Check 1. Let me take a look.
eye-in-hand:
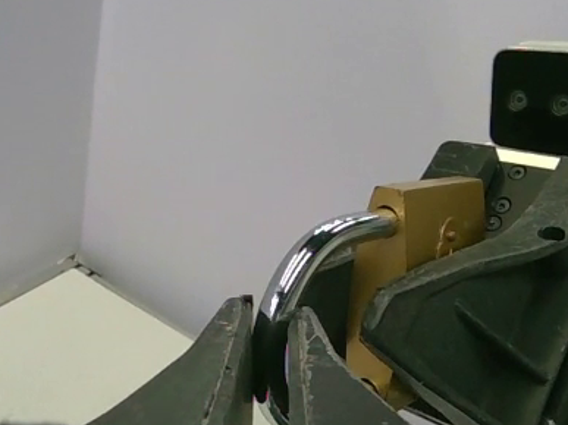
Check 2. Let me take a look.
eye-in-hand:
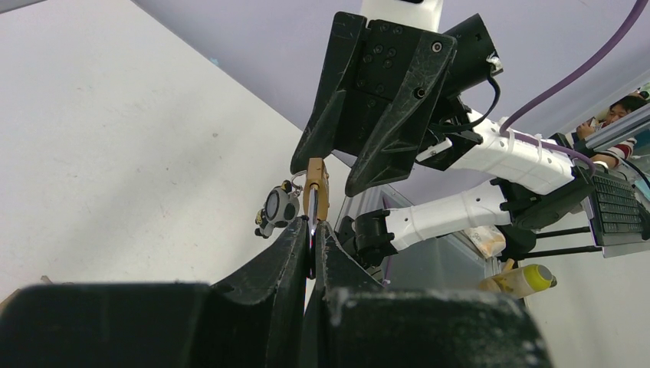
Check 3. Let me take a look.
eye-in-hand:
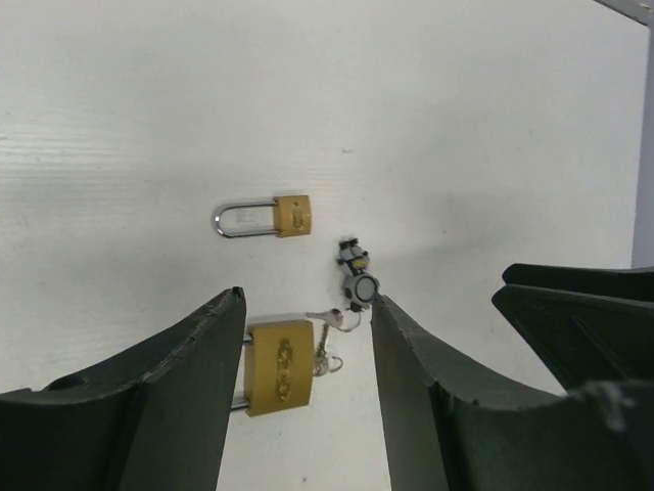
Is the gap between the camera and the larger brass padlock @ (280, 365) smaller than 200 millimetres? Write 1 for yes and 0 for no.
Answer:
0
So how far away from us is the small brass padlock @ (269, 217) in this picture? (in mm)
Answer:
328 millimetres
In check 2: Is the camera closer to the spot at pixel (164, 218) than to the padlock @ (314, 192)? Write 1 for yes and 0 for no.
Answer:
0
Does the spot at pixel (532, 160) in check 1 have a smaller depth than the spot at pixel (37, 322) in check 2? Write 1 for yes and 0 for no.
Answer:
0
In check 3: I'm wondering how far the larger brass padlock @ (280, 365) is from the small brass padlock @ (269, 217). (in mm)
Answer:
109 millimetres
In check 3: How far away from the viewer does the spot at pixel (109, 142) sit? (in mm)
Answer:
266 millimetres
